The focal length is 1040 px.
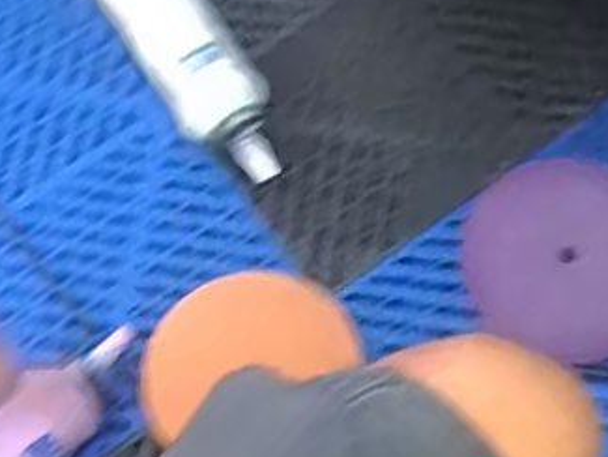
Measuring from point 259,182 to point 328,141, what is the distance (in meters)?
0.073

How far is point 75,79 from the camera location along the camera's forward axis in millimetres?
864

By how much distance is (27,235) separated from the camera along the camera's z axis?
0.812 m

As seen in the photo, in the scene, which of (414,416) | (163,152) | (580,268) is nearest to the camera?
(414,416)

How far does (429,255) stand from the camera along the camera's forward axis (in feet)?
2.557

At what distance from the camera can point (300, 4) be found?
869 mm

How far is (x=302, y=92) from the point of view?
2.759ft

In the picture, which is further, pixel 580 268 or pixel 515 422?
pixel 580 268

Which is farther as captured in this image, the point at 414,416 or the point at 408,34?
the point at 408,34

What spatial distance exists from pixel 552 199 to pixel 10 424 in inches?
16.44

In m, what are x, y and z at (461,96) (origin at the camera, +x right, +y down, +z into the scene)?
(0.124, -0.104, 0.826)

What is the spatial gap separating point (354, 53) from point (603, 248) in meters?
0.255

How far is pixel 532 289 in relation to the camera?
755 millimetres

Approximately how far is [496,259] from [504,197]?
4.7 cm

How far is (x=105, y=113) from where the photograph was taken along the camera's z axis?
2.777ft

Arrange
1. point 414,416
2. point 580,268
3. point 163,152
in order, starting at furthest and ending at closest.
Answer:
point 163,152, point 580,268, point 414,416

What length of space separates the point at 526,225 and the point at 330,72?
20.5cm

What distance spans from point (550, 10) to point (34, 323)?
467 millimetres

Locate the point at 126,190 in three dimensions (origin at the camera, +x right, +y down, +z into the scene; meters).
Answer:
(-0.139, -0.030, 0.818)

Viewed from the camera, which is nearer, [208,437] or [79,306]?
[208,437]

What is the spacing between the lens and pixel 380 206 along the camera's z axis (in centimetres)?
80.8

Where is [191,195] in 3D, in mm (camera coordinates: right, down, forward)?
(-87, -25, 813)

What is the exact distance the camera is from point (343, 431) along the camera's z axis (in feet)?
1.406
